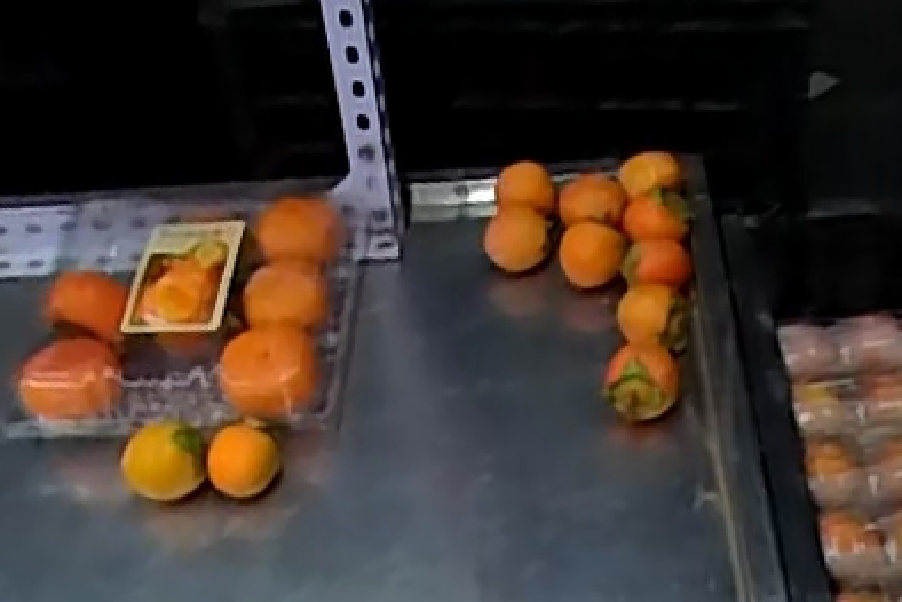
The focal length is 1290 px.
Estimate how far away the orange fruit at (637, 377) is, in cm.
76.8
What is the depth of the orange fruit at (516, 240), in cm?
86.5
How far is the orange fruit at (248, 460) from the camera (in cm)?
74.6
